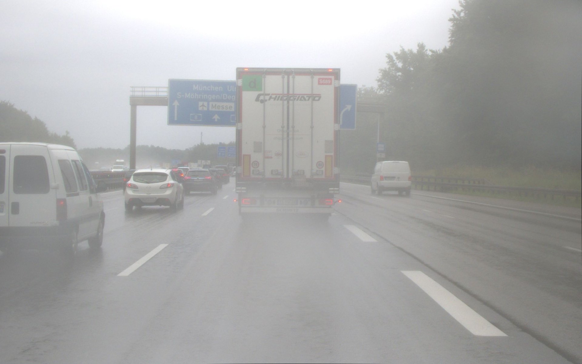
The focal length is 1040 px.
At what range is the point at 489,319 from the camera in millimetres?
10506

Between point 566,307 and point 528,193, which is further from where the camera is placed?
point 528,193

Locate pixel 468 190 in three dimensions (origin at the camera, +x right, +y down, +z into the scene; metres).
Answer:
(12.62, 0.82, 73.14)

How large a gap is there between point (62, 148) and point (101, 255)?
1737 mm

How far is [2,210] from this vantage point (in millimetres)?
15452

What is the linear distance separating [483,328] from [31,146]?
8.22m

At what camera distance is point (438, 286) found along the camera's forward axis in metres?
13.3

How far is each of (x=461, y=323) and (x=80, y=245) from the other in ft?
23.5

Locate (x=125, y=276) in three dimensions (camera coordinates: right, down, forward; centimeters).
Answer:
(-223, 133, 1419)

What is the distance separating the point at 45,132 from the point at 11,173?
0.79 meters

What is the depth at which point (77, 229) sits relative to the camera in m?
15.6

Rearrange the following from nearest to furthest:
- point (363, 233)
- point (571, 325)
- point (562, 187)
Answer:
point (571, 325)
point (363, 233)
point (562, 187)

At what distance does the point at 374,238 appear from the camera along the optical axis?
72.5ft

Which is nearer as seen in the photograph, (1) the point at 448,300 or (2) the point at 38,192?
(1) the point at 448,300

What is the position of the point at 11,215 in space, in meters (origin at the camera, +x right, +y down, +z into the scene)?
(-4.13, 0.56, 15.48)

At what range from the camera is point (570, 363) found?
8143 millimetres

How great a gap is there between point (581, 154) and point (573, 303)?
229 feet

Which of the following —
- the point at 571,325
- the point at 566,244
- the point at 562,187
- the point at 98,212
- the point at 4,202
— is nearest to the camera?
the point at 571,325

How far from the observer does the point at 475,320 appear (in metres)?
10.4

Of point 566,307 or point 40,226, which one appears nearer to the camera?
point 566,307

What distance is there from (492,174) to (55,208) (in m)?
66.1

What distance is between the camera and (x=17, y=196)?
15.5 m

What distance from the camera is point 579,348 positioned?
8.89 metres
